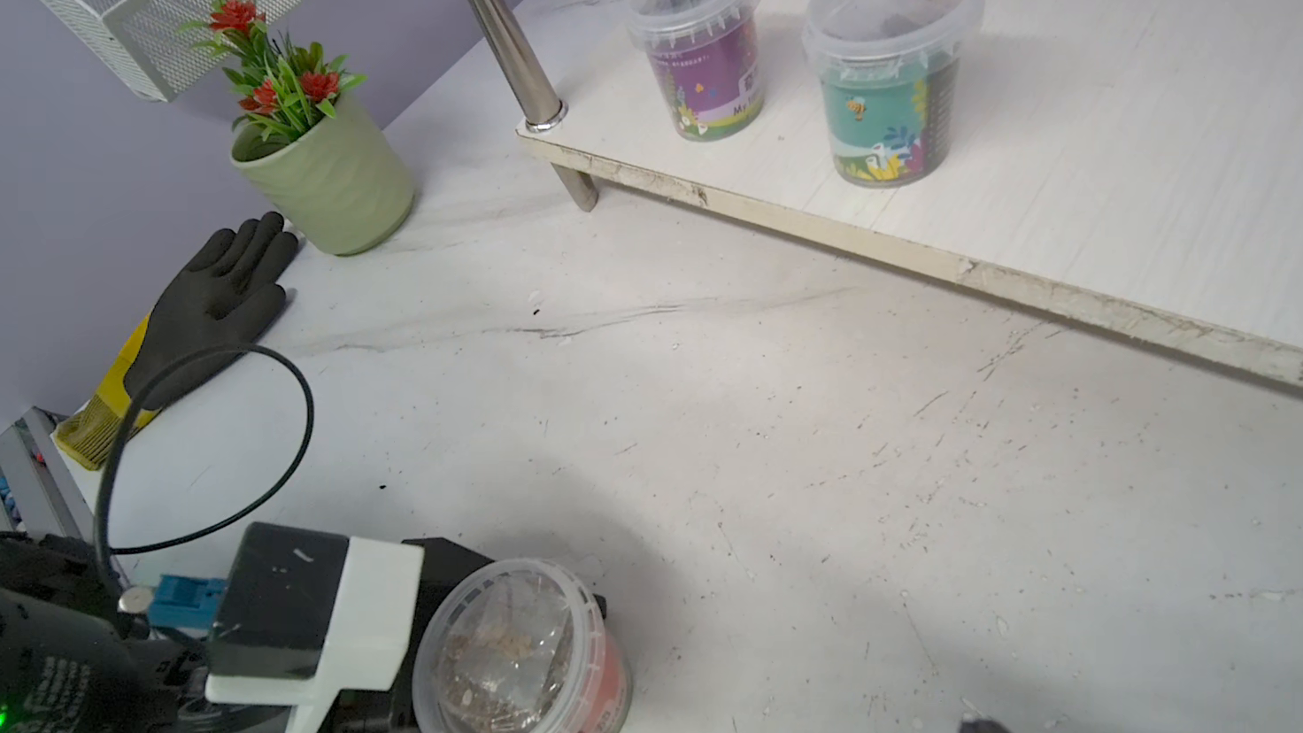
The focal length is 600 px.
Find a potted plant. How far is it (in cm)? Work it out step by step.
Pixel: (311, 151)
Edges: (242, 172), (344, 68)
Apparent size = √((344 - 242)² + (172 - 68)²) = 146 px
True size ≈ 10.3 cm
Depth = focal length · true size / apparent size = 600 · 10.3 / 146 = 42.3 cm
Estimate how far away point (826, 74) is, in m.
0.244
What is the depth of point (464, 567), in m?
0.247
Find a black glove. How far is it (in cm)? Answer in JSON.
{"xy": [222, 299], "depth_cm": 49.0}
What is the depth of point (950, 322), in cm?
30.7
